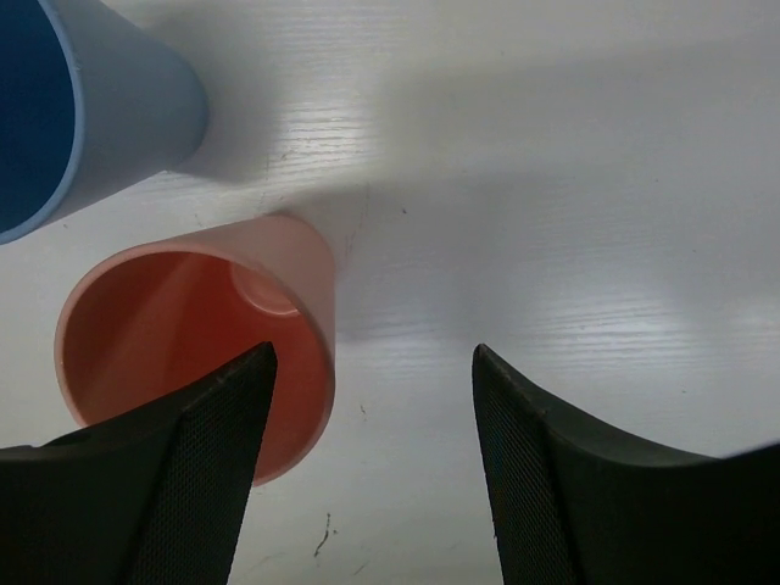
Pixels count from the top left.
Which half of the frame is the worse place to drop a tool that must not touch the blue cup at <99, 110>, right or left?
Left
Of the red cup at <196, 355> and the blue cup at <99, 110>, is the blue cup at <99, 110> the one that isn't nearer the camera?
No
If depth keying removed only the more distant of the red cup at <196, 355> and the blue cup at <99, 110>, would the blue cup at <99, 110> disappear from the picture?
No
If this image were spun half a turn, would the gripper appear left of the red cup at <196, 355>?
Yes
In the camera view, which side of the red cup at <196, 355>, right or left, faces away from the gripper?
Left
